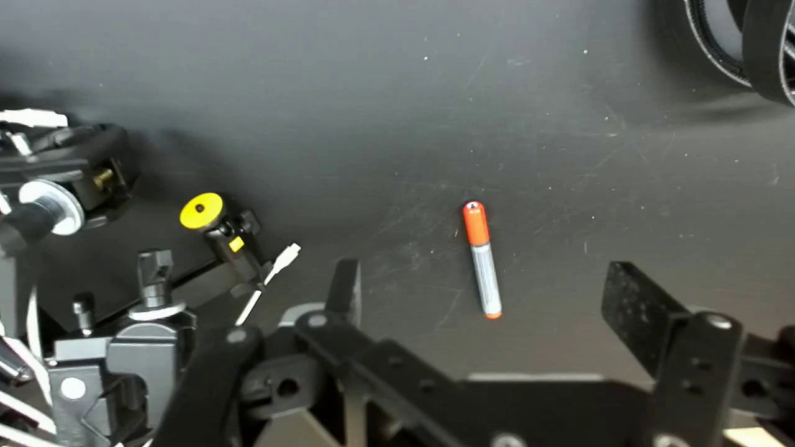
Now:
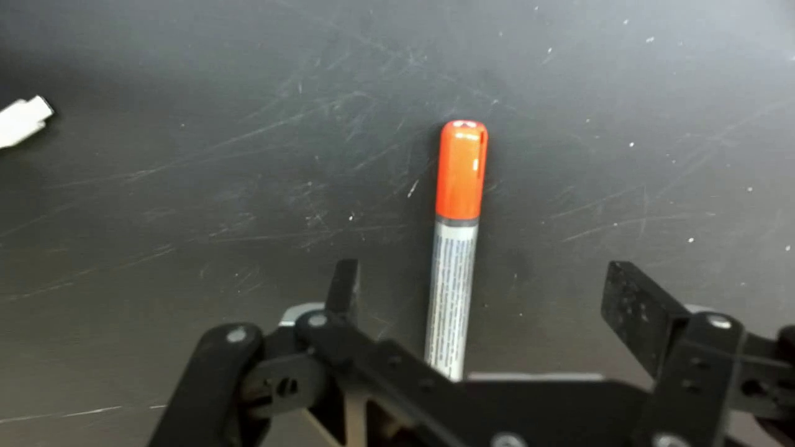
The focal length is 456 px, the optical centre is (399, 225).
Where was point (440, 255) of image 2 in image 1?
[475, 261]
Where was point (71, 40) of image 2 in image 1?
[302, 218]
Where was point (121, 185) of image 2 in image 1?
[330, 265]
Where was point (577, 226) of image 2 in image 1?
[536, 227]
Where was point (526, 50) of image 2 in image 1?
[490, 167]
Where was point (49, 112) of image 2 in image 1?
[299, 248]
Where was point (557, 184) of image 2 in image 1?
[521, 213]
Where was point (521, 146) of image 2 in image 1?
[500, 203]
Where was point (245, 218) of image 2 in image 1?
[385, 264]
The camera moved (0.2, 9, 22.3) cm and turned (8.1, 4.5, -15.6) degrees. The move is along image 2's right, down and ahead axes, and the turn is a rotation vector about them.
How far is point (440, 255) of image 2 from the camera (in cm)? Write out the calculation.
In image 1: (475, 261)
Lens distortion: small
With the camera's turn undone = (475, 261) rotated by (-8.1, -4.5, 15.6) degrees = (419, 340)
Disparity in y = 340 - 255 = 85 px
Pixels from centre = 340 - 225 = 115 px
Depth = (focal length * move down - pixels from centre * move ahead) / disparity = (456 * 9 - 115 * 22.3) / 85 = (4104 - 2564.5) / 85 = 1539.5 / 85 = 18.1 cm
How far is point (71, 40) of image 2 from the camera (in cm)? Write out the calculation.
In image 1: (302, 218)
Lens distortion: small
With the camera's turn undone = (302, 218) rotated by (-8.1, -4.5, 15.6) degrees = (261, 251)
Disparity in y = 251 - 40 = 211 px
Pixels from centre = 251 - 225 = 26 px
Depth = (focal length * move down - pixels from centre * move ahead) / disparity = (456 * 9 - 26 * 22.3) / 211 = (4104 - 579.8) / 211 = 3524.2 / 211 = 16.7 cm
